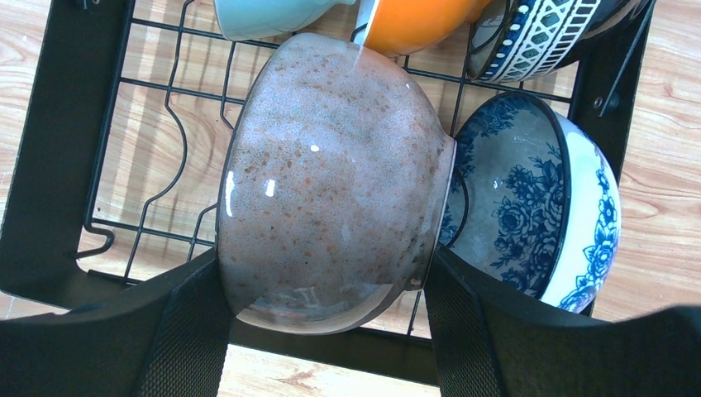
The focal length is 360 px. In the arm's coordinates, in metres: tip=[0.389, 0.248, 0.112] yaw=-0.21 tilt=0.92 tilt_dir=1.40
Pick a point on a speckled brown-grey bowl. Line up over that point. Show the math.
Speckled brown-grey bowl: at (331, 174)
Going straight down, the gripper lands at: (333, 243)
Gap right in the image: about 0.004 m
Gap up in the image: about 0.023 m
Image right, in the arm's axes = (cos(yaw), sin(yaw)) = (cos(-0.21), sin(-0.21)) = (0.978, -0.208)
Image up, in the arm's axes = (-sin(yaw), cos(yaw)) = (0.208, 0.978)
Move = gap right * image right + gap up * image up = 0.004 * (0.978, -0.208) + 0.023 * (0.208, 0.978) = (0.009, 0.022) m
Goal = tip + move = (0.389, 0.248) + (0.009, 0.022) = (0.398, 0.270) m
Length of the move = sqrt(0.009^2 + 0.022^2) = 0.024 m
Lined up already (within 0.02 m)? 0.024 >= 0.02, so no
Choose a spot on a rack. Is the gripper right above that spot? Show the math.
Rack: at (50, 165)
Going straight down, the gripper lands at: (333, 243)
Gap right in the image: about -0.153 m
Gap up in the image: about 0.037 m
Image right, in the arm's axes = (cos(yaw), sin(yaw)) = (cos(-0.21), sin(-0.21)) = (0.978, -0.208)
Image up, in the arm's axes = (-sin(yaw), cos(yaw)) = (0.208, 0.978)
Move = gap right * image right + gap up * image up = -0.153 * (0.978, -0.208) + 0.037 * (0.208, 0.978) = (-0.142, 0.068) m
Goal = tip + move = (0.389, 0.248) + (-0.142, 0.068) = (0.247, 0.316) m
Length of the move = sqrt((-0.142)^2 + 0.068^2) = 0.157 m
Lined up (within 0.02 m)? 0.157 >= 0.02, so no
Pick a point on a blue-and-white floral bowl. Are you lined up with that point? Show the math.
Blue-and-white floral bowl: at (529, 207)
Going straight down, the gripper lands at: (333, 243)
Gap right in the image: about 0.102 m
Gap up in the image: about 0.017 m
Image right, in the arm's axes = (cos(yaw), sin(yaw)) = (cos(-0.21), sin(-0.21)) = (0.978, -0.208)
Image up, in the arm's axes = (-sin(yaw), cos(yaw)) = (0.208, 0.978)
Move = gap right * image right + gap up * image up = 0.102 * (0.978, -0.208) + 0.017 * (0.208, 0.978) = (0.103, -0.005) m
Goal = tip + move = (0.389, 0.248) + (0.103, -0.005) = (0.492, 0.243) m
Length of the move = sqrt(0.103^2 + (-0.005)^2) = 0.103 m
Lined up (within 0.02 m)? 0.103 >= 0.02, so no
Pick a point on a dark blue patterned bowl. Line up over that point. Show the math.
Dark blue patterned bowl: at (546, 29)
Going straight down, the gripper lands at: (333, 243)
Gap right in the image: about 0.087 m
Gap up in the image: about 0.088 m
Image right, in the arm's axes = (cos(yaw), sin(yaw)) = (cos(-0.21), sin(-0.21)) = (0.978, -0.208)
Image up, in the arm's axes = (-sin(yaw), cos(yaw)) = (0.208, 0.978)
Move = gap right * image right + gap up * image up = 0.087 * (0.978, -0.208) + 0.088 * (0.208, 0.978) = (0.103, 0.068) m
Goal = tip + move = (0.389, 0.248) + (0.103, 0.068) = (0.492, 0.316) m
Length of the move = sqrt(0.103^2 + 0.068^2) = 0.123 m
Lined up already (within 0.02 m)? 0.123 >= 0.02, so no
